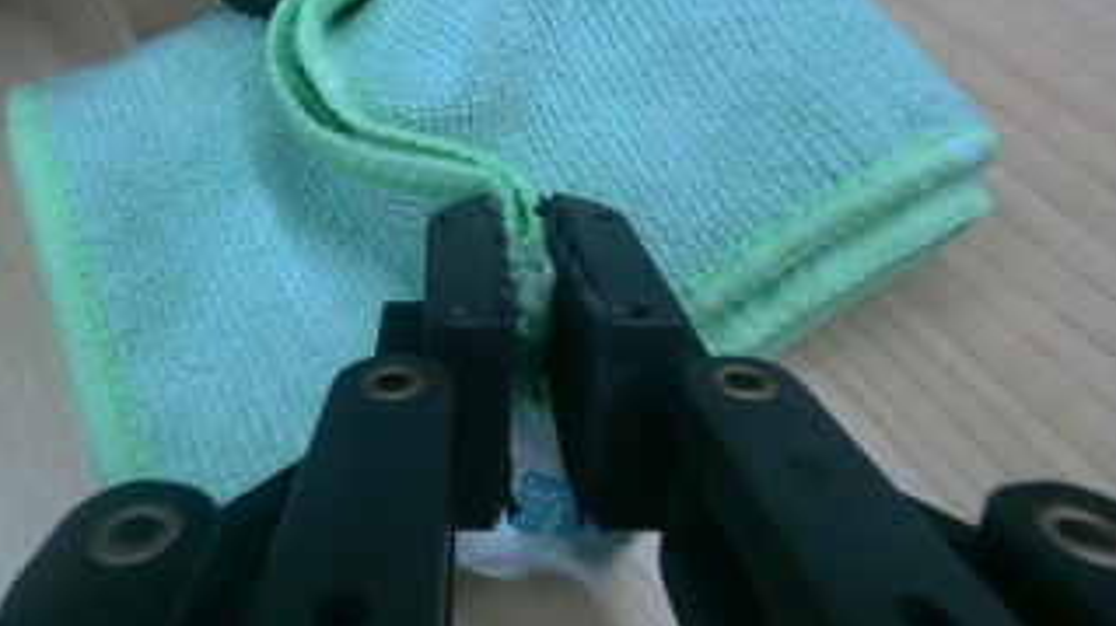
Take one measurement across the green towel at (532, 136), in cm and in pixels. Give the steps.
Actual span ≈ 12.7 cm
Opposite edges: (58, 324), (872, 3)
Span in pixels = √((872 - 58)² + (324 - 3)²) = 875 px
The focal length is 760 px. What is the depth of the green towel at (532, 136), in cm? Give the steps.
Distance = focal length · actual span / span in pixels = 760 · 12.7 / 875 = 11.0 cm
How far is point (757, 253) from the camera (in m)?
0.09
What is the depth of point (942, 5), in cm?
16.0
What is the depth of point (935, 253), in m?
0.12
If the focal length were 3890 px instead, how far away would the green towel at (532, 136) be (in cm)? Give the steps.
Distance = focal length · actual span / span in pixels = 3890 · 12.7 / 875 = 56.5 cm
